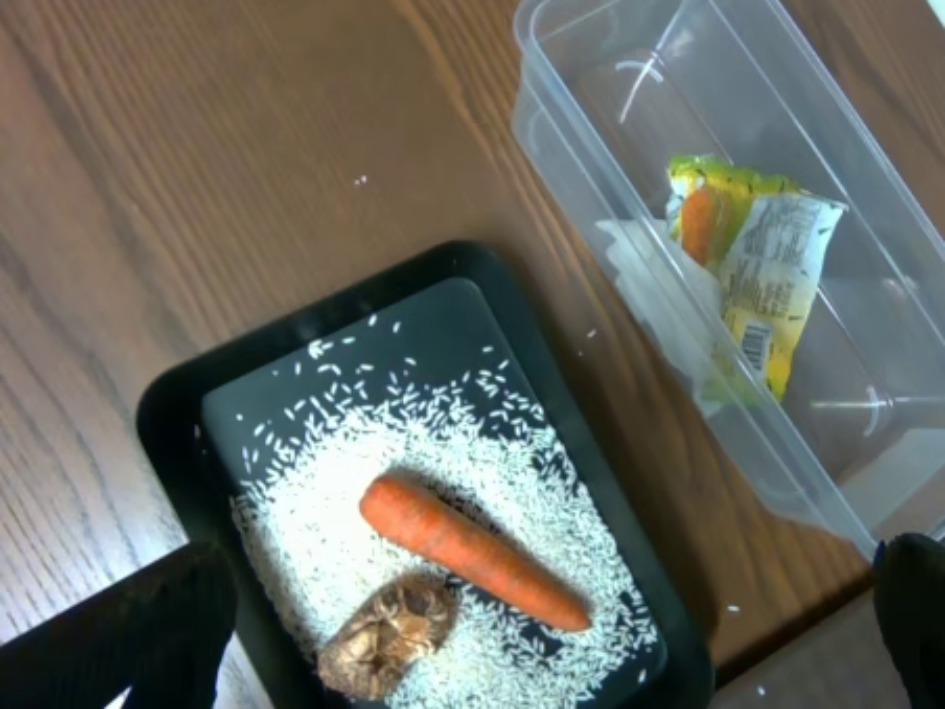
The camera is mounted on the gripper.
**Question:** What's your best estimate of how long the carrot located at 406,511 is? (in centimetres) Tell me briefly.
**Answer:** It's about 13 cm long.

